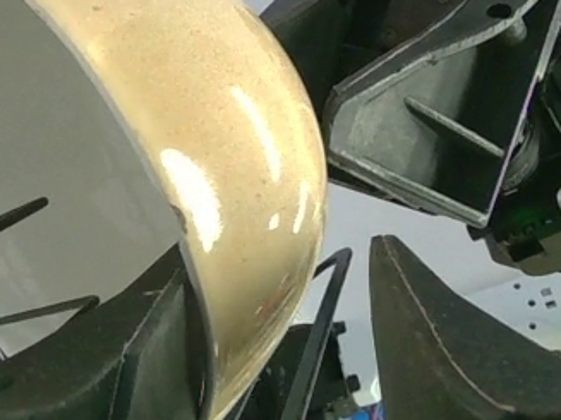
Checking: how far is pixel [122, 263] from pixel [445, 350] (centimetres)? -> 12.4 cm
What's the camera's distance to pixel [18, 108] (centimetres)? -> 18.1 cm
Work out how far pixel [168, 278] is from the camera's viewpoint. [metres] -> 0.115 m
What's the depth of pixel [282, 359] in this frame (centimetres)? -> 61.4 cm
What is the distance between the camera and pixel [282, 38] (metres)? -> 0.223 m
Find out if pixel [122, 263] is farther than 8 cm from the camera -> Yes
